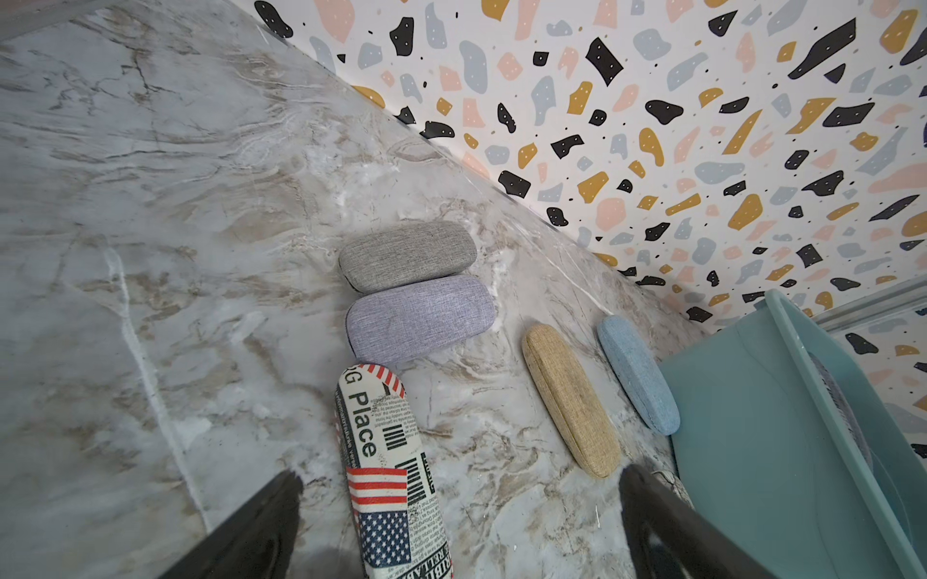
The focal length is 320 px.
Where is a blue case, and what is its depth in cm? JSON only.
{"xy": [638, 373], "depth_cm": 42.7}
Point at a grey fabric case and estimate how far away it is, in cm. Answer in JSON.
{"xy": [406, 255], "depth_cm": 31.2}
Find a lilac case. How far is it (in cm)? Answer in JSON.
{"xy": [418, 321], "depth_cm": 29.2}
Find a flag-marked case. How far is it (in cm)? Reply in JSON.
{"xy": [386, 476], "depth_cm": 21.6}
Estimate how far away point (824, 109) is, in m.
0.415
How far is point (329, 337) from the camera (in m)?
0.275
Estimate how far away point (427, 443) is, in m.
0.275
